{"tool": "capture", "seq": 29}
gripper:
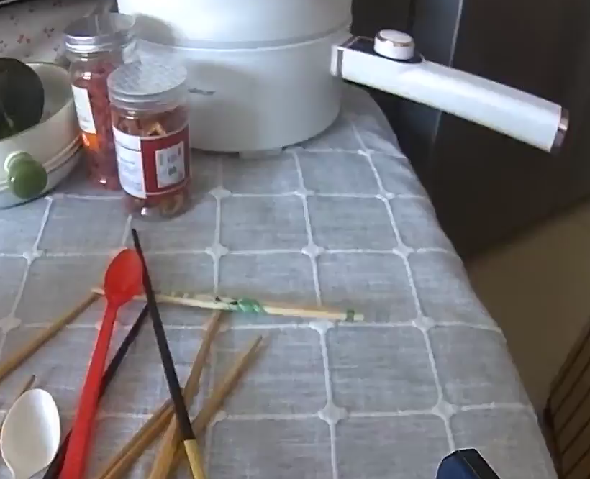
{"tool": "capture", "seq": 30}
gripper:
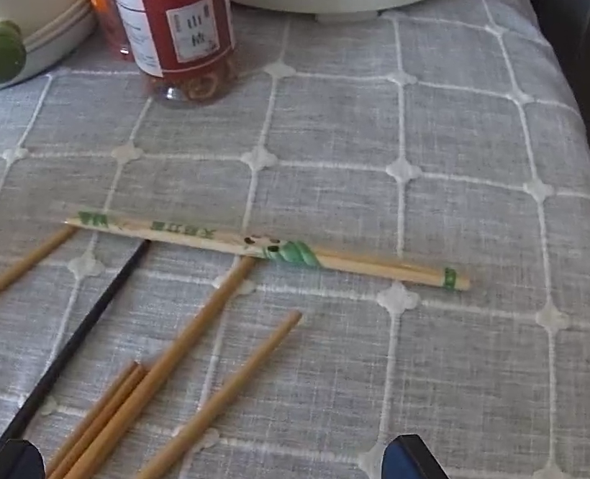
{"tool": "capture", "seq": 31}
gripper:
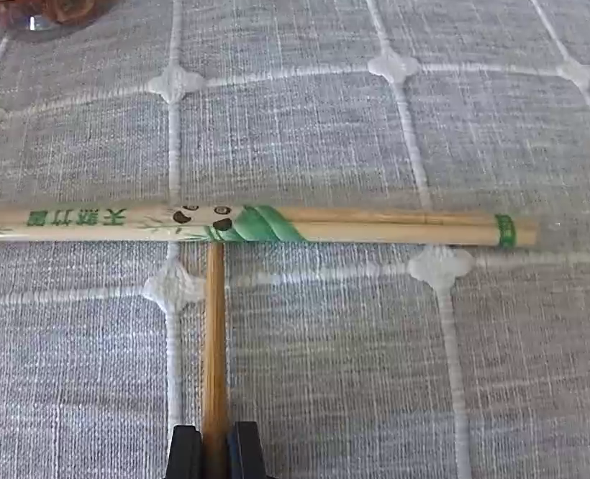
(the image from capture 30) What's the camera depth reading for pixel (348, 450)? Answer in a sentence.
The distance between the camera and pixel (348, 450) comes out to 18.8 centimetres.
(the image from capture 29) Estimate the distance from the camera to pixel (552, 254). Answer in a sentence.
Measured from the camera, pixel (552, 254) is 95.8 centimetres away.
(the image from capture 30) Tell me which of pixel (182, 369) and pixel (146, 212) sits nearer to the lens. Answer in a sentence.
Looking at pixel (182, 369) and pixel (146, 212), the camera sits closer to pixel (182, 369).
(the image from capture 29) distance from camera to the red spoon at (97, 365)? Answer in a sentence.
The range from the camera to the red spoon at (97, 365) is 29.7 centimetres.
